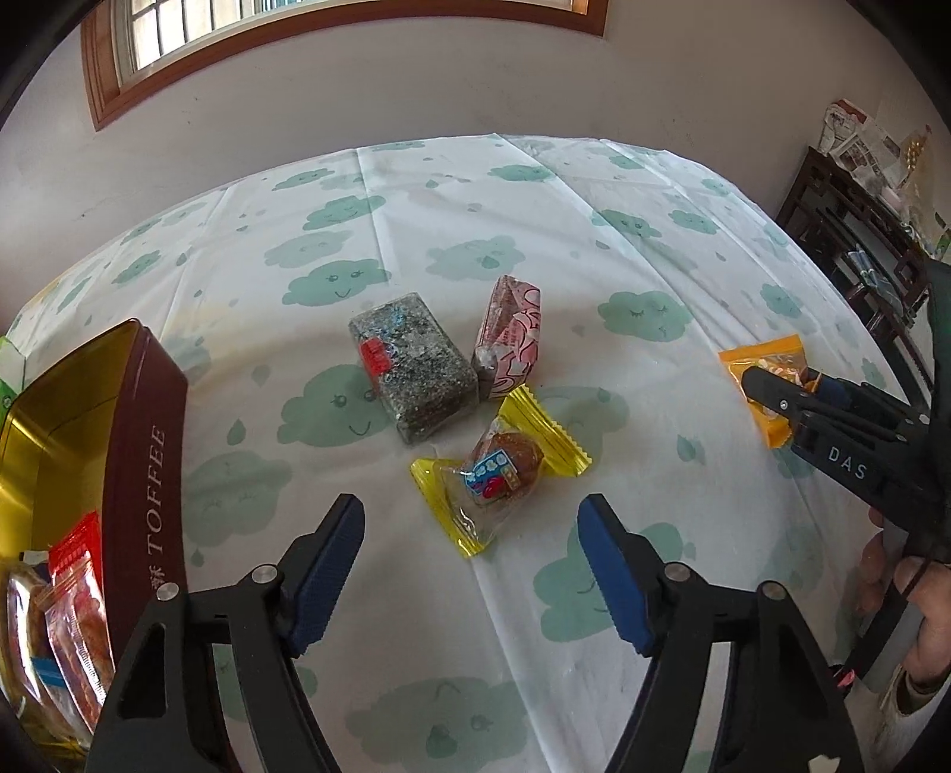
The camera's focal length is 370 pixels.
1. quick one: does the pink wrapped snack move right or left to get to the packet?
right
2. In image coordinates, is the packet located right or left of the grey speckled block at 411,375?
right
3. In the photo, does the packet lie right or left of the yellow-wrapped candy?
right
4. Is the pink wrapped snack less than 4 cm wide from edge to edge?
yes
